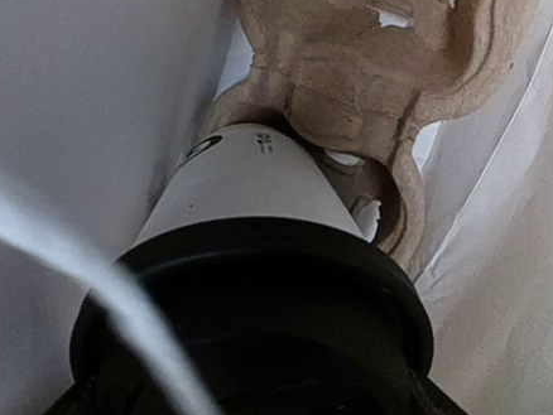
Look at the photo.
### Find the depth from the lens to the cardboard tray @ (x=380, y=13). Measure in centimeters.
around 15.0 centimeters

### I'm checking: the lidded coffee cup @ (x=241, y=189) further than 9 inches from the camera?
no

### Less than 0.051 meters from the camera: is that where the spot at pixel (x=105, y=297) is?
no

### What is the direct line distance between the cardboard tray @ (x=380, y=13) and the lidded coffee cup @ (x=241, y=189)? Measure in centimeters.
around 9.6 centimeters

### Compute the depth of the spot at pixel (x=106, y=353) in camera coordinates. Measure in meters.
around 0.076 meters

